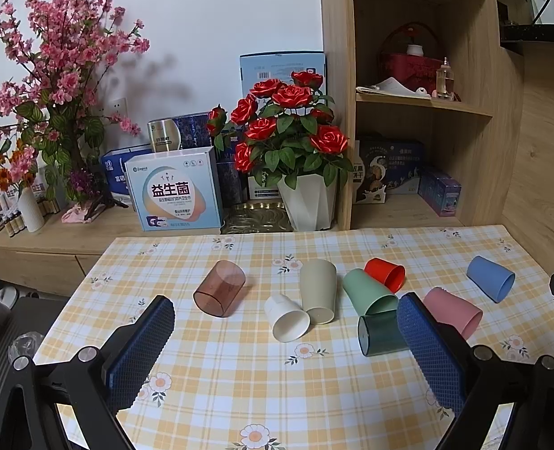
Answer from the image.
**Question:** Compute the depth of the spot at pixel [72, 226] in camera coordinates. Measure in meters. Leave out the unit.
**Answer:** 0.921

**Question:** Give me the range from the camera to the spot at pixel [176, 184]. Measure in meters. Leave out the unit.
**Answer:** 0.769

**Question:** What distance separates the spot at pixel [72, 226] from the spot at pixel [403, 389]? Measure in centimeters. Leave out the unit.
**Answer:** 121.9

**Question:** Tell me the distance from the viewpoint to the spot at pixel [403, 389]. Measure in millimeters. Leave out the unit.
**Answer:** 331

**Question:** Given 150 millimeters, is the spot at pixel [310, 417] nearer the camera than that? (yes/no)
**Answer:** no

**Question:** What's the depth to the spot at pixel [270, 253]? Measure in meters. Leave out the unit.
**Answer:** 0.666

